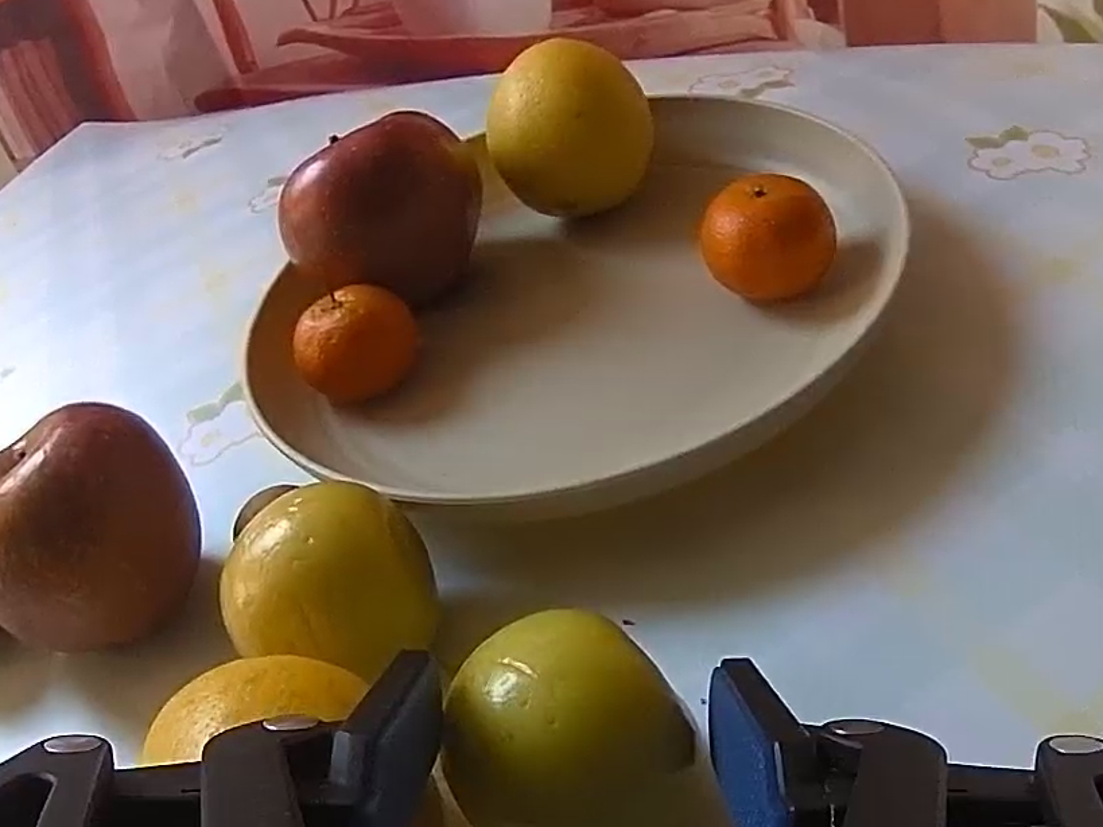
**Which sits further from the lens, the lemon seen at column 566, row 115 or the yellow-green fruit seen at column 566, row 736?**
lemon

